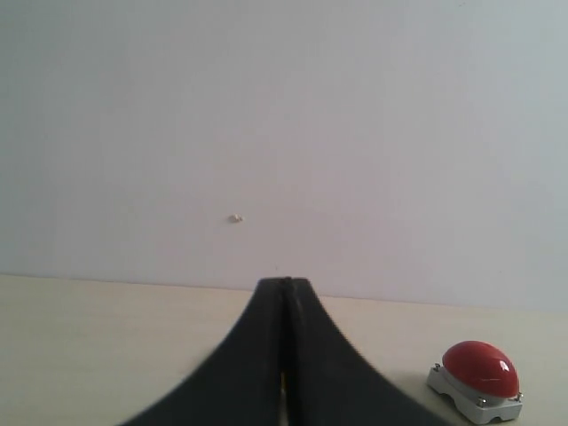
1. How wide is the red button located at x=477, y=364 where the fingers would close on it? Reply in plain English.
The true width of the red button located at x=477, y=364 is 55 millimeters.
